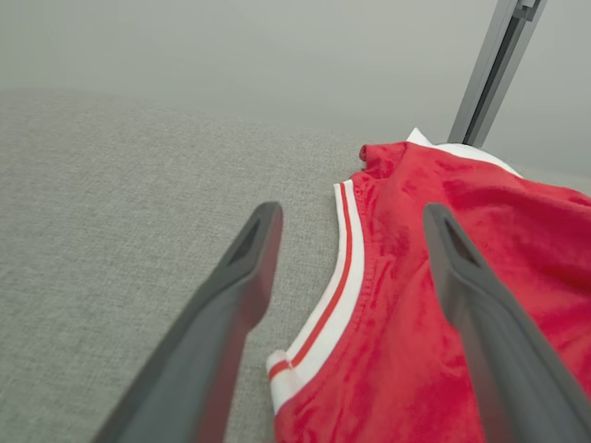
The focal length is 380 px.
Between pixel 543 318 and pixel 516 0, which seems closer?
pixel 543 318

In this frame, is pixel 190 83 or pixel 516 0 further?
pixel 190 83

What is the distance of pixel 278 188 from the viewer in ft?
0.898

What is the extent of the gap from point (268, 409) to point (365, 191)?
15.0cm

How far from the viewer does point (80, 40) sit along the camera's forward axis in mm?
653

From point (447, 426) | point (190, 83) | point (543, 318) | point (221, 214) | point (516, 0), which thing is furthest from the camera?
point (190, 83)

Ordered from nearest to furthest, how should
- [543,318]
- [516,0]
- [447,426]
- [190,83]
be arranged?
[447,426], [543,318], [516,0], [190,83]

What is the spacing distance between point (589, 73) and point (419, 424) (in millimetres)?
675

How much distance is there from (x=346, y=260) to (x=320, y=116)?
0.498 meters

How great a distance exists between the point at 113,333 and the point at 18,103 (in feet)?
0.982

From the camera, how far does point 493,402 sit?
0.060 m

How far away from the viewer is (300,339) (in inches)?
6.97

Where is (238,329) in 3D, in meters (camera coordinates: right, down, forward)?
(-0.010, 0.020, 0.076)

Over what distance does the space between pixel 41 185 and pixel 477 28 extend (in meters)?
0.584

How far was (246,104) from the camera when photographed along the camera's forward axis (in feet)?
2.213

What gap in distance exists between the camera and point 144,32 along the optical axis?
2.054ft

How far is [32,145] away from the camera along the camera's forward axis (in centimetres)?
30.6

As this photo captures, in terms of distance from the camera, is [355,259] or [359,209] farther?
[359,209]

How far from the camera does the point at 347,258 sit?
0.705ft

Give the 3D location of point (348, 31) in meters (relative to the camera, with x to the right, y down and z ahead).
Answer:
(0.081, -0.301, 0.565)

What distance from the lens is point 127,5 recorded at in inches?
23.81

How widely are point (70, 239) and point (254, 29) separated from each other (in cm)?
48.6

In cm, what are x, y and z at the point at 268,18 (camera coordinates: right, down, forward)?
(-4.3, -31.7, 57.7)
